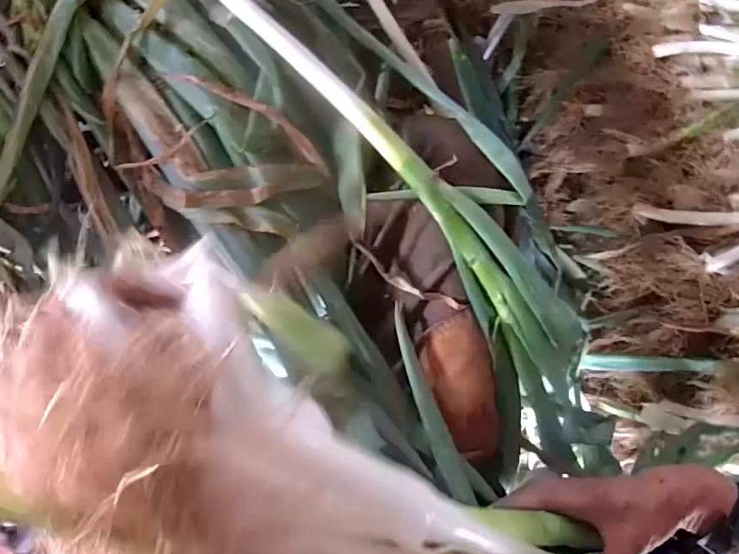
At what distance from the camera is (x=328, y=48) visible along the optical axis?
1.720 ft

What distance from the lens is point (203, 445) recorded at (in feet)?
0.541

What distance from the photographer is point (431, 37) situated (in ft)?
1.966

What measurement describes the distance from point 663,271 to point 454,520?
68.1 cm

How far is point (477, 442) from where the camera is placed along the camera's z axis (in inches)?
18.21

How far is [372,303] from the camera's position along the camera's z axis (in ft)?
1.680

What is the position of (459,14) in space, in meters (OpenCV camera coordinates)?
(0.199, -0.527, 0.952)

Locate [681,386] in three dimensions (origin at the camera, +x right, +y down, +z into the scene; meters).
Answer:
(0.546, 0.168, 0.770)

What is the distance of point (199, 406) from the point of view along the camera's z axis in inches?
6.37

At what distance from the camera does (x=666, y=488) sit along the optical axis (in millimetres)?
320

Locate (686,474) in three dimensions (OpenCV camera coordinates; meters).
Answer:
(0.249, 0.139, 0.325)

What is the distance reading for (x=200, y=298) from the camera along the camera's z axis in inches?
7.23

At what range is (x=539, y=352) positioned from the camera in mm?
463

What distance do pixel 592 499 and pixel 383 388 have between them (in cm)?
21.9

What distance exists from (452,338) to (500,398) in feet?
0.275
